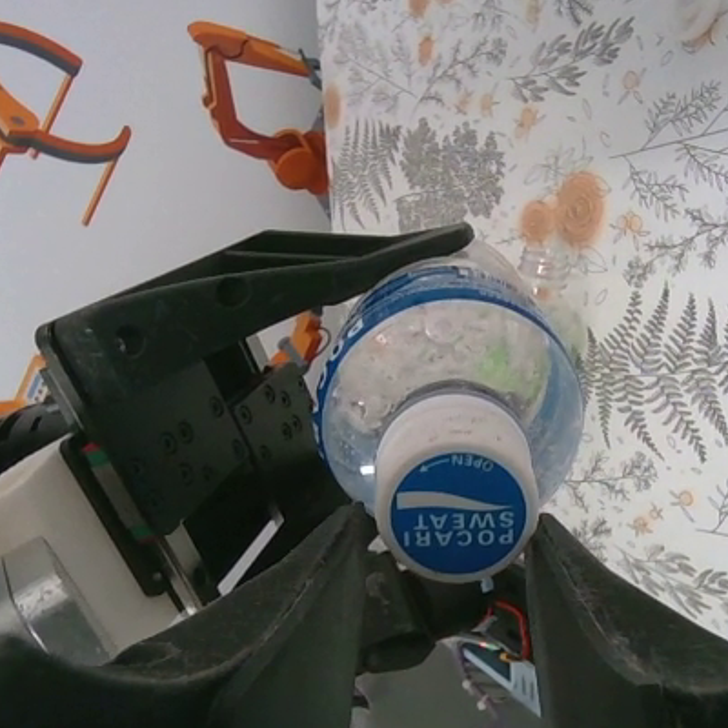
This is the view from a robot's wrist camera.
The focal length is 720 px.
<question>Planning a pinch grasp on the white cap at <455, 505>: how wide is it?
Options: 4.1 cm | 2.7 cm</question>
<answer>2.7 cm</answer>
